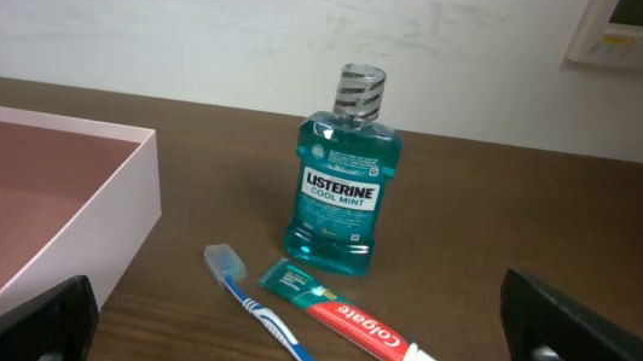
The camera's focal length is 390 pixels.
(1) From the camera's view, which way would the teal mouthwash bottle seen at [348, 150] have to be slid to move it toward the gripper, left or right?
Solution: left
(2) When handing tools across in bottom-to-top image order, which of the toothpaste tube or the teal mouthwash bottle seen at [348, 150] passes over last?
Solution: the teal mouthwash bottle
